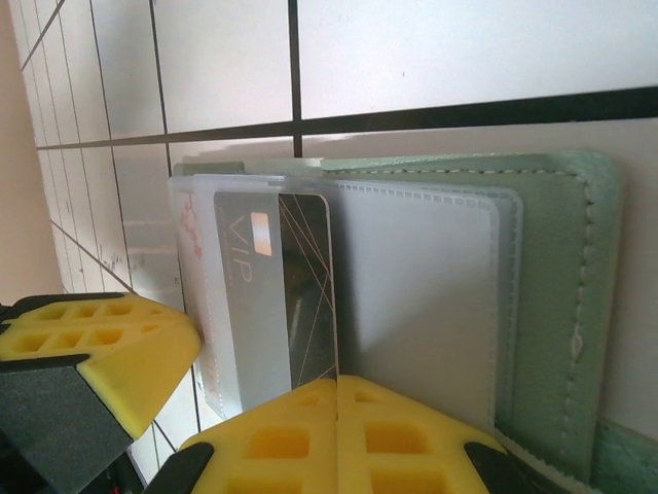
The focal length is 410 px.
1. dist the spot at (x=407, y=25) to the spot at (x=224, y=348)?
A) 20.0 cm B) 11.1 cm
B
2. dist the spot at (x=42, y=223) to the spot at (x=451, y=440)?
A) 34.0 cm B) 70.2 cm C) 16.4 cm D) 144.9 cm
B
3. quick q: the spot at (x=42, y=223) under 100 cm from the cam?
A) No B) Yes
B
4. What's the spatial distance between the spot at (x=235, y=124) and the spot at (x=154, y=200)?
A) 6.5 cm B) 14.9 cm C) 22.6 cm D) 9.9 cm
D
